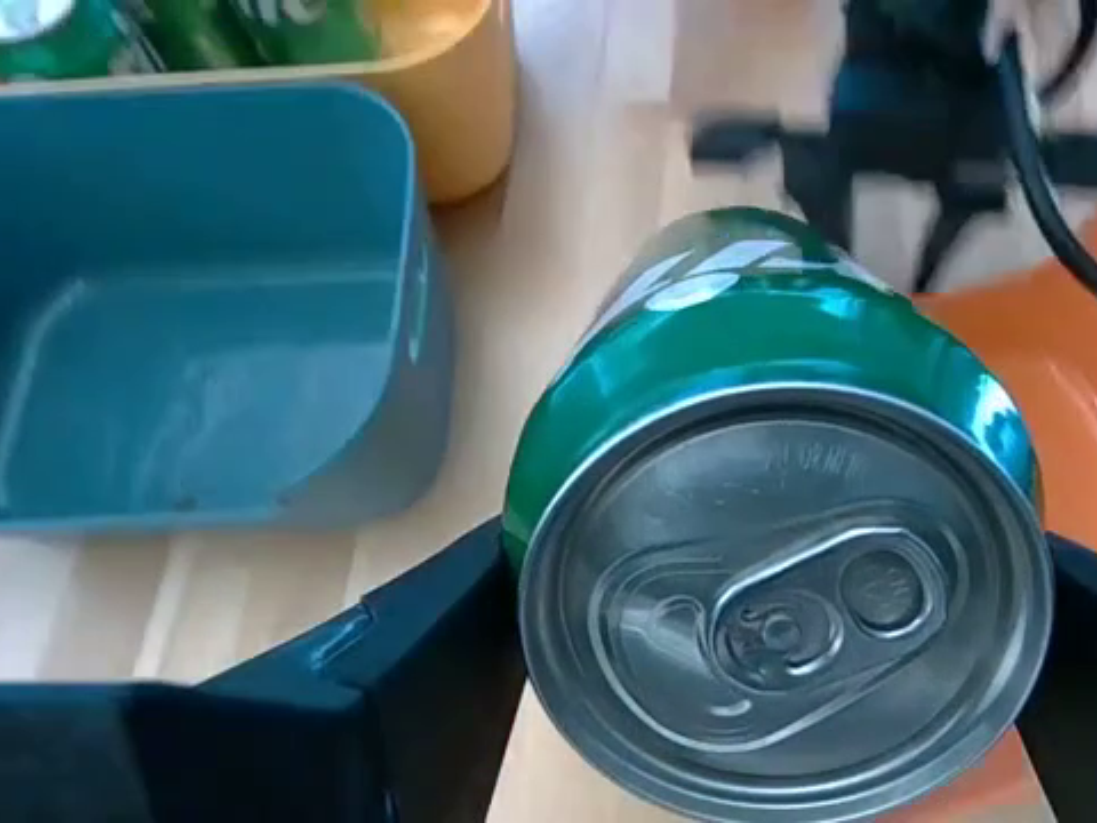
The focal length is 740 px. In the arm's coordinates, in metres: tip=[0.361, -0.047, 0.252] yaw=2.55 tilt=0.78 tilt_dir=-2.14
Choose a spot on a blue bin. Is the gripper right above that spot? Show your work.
Blue bin: pixel (154, 321)
Going straight down, the gripper lands at: (731, 548)
Error right in the image ≈ -0.301 m
Error up in the image ≈ 0.193 m
Image right, in the arm's axes = (cos(yaw), sin(yaw)) = (cos(2.55), sin(2.55)) = (-0.830, 0.558)
Image up, in the arm's axes = (-sin(yaw), cos(yaw)) = (-0.558, -0.830)
Move = error right × image right + error up × image up = -0.301 × (-0.830, 0.558) + 0.193 × (-0.558, -0.830) = (0.142, -0.328) m
Goal = tip + move = (0.361, -0.047) + (0.142, -0.328) = (0.503, -0.375) m
Distance to move = √(0.142² + (-0.328)²) = 0.357 m
Lined up (within 0.02 m)? 0.357 ≥ 0.02, so no
